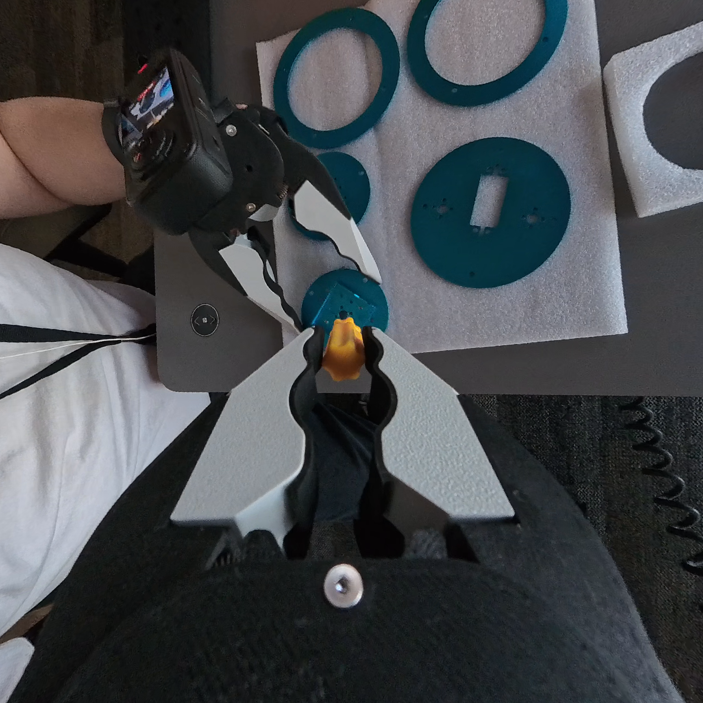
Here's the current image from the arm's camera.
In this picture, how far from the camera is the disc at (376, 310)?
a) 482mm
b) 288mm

b

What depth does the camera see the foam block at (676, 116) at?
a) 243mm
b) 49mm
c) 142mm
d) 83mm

a

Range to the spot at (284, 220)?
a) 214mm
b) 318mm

b

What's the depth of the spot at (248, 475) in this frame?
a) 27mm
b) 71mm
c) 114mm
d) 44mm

b

